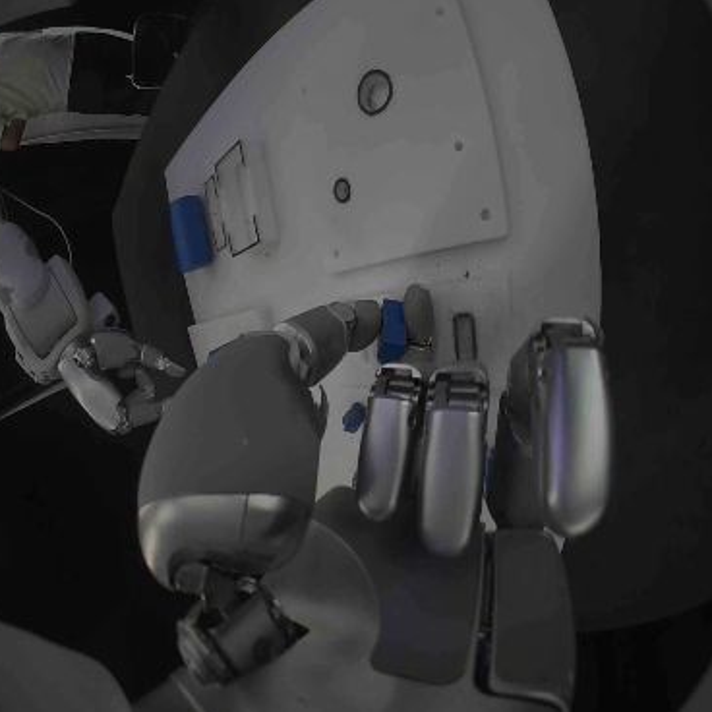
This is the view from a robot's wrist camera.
In the comparison between the spot at (x=256, y=258) and the spot at (x=169, y=142), the closer to the camera is the spot at (x=256, y=258).
From the lens, the spot at (x=227, y=333) is about 23cm away.
The spot at (x=161, y=134) lies at roughly 24cm from the camera.
The distance from the camera to the spot at (x=513, y=331) comes out to 13cm.
The depth of the spot at (x=521, y=240) is 11cm.
From the viewpoint of this photo, the spot at (x=217, y=209) is 19cm away.
The spot at (x=161, y=134) lies at a distance from the spot at (x=217, y=209) of about 20cm.
